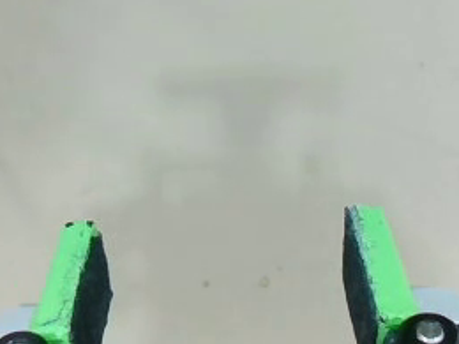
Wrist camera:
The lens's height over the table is 28.2 centimetres.
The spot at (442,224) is 0.0 centimetres above the table.
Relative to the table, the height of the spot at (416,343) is 18.2 centimetres.
